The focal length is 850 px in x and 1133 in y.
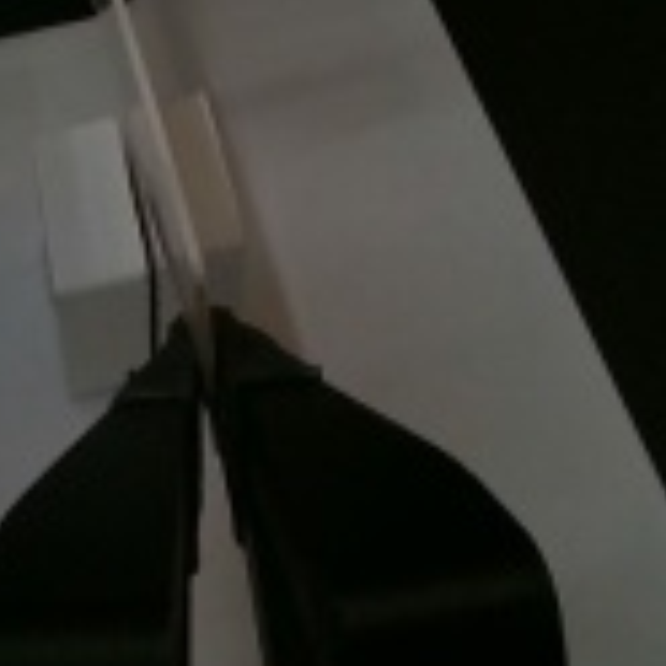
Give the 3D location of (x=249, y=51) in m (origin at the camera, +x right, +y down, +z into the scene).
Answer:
(-0.024, -0.062, 0.241)

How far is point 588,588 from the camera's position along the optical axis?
0.197m

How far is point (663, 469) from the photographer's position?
0.701 feet

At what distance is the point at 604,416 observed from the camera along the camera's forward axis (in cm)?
21.4

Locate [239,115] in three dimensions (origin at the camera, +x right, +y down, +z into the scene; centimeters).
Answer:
(-2.6, -4.5, 23.1)

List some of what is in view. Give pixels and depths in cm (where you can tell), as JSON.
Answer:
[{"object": "long thin blade", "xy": [169, 163]}, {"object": "white cutting board", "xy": [529, 351], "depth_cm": 21.8}]

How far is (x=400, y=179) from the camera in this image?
231mm

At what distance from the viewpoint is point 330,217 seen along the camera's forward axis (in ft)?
0.729

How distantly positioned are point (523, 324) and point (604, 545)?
1.69 inches

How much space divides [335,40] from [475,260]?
0.214 feet

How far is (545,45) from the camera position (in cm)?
26.2

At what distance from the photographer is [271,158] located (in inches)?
8.93

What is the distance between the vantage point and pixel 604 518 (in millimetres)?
204

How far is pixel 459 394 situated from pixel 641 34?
0.118 metres

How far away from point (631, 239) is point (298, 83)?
0.095m
